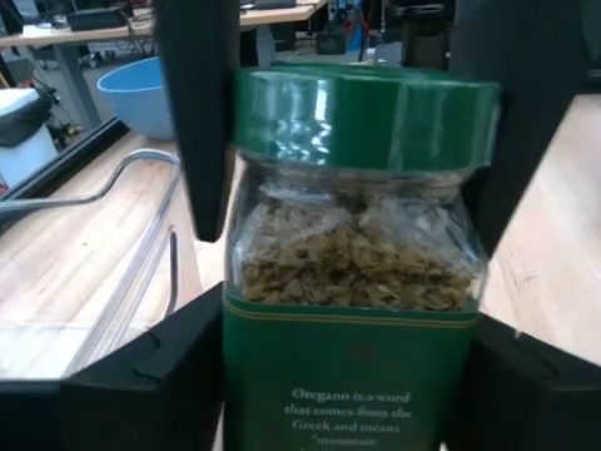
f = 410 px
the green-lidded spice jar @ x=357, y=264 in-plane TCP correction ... right by 0.1in, then up by 1.1in
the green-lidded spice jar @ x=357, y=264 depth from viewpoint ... 2.5in
